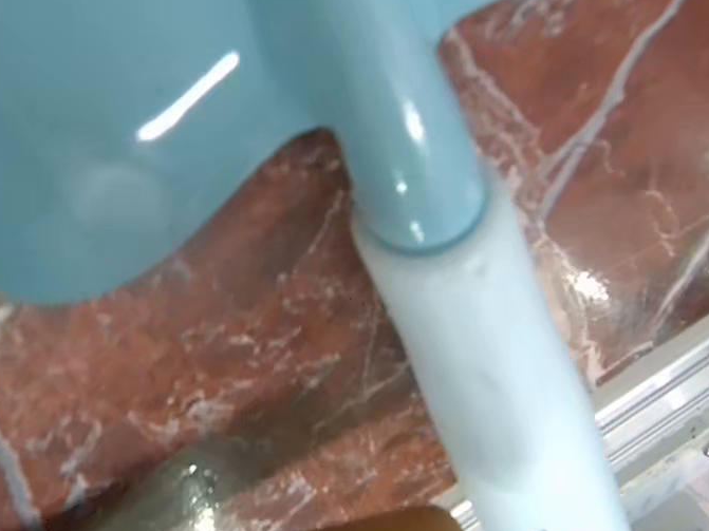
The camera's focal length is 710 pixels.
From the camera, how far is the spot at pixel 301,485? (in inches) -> 5.4in.
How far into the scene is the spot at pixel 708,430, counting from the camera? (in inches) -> 9.9in.
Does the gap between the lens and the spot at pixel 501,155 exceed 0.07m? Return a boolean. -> True
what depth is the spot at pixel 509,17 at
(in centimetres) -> 8.1cm.
